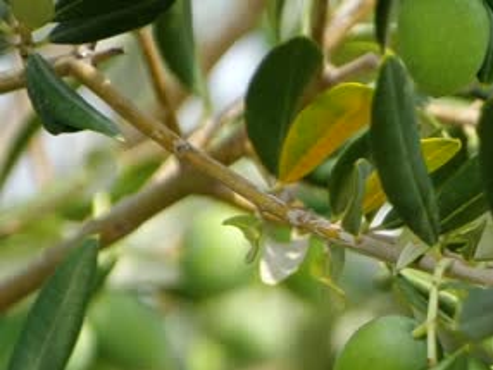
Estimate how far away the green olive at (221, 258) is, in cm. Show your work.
Edges: (214, 208), (214, 295)
Real size ≈ 2.5 cm
Apparent size = 295 - 208 = 87 px
Focal length ≈ 4440 px
Depth = focal length * real size / apparent size = 4440 * 2.5 / 87 = 127.6 cm
